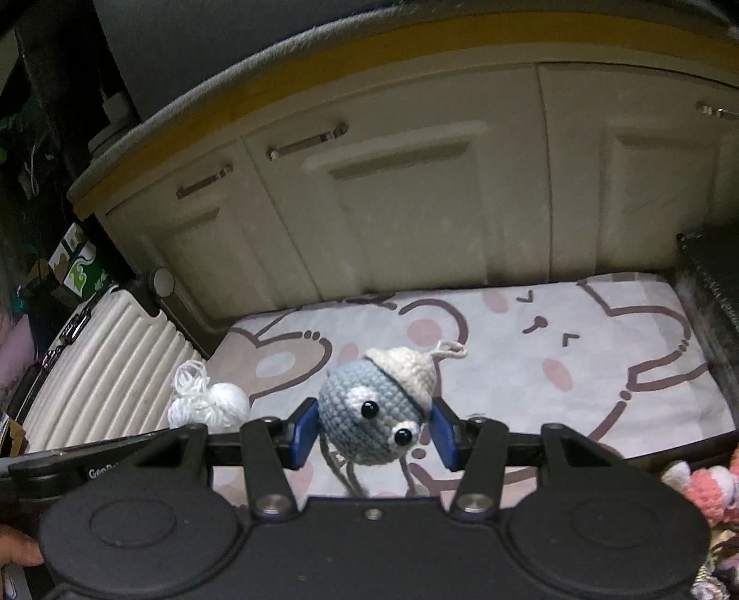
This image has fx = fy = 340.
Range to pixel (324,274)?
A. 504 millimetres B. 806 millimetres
A. 504 millimetres
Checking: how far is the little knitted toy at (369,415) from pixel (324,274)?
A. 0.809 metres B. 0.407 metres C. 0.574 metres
B. 0.407 metres
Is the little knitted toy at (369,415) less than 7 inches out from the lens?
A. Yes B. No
A. Yes
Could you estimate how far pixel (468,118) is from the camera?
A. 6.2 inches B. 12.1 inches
B. 12.1 inches
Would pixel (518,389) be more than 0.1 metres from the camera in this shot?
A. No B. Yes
B. Yes
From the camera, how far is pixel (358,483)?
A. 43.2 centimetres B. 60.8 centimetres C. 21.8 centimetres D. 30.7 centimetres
D. 30.7 centimetres
